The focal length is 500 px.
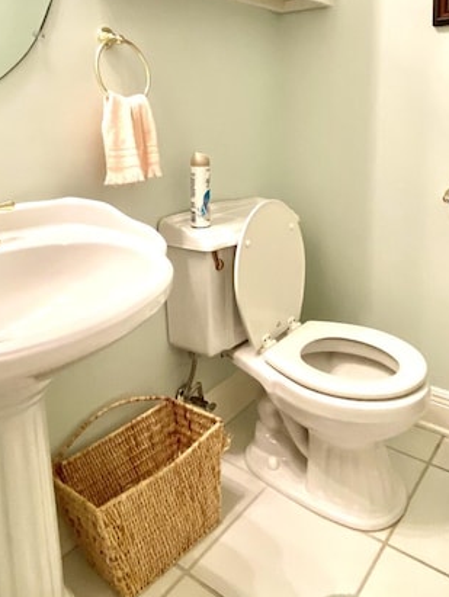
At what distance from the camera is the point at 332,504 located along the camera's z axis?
1507 millimetres

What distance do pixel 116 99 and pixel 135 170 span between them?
176 mm

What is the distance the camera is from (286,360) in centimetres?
140

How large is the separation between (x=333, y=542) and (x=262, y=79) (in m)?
1.40

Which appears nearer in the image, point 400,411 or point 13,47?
point 13,47

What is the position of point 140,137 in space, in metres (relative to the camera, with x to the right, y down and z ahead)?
(-0.21, -0.41, 1.18)

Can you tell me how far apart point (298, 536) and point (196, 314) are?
617mm

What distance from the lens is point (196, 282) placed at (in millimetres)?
1427

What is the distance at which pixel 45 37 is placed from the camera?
3.40 feet

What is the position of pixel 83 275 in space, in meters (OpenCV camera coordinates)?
(-0.28, -0.06, 1.03)

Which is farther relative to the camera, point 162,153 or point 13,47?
point 162,153

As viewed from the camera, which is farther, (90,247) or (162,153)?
(162,153)

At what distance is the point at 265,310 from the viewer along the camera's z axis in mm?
1520

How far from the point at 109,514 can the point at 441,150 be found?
1.32 meters

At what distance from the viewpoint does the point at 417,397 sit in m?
1.29

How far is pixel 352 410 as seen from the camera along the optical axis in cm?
126

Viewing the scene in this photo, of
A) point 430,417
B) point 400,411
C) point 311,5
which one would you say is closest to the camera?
point 400,411

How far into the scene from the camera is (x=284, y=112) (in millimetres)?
1760

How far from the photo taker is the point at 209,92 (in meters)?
1.46

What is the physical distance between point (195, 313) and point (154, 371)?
0.23m

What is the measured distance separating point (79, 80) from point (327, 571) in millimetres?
1312

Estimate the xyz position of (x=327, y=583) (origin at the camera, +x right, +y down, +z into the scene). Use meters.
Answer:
(0.24, 0.62, 1.33)

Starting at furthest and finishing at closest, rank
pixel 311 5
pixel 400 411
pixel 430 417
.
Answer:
1. pixel 430 417
2. pixel 311 5
3. pixel 400 411
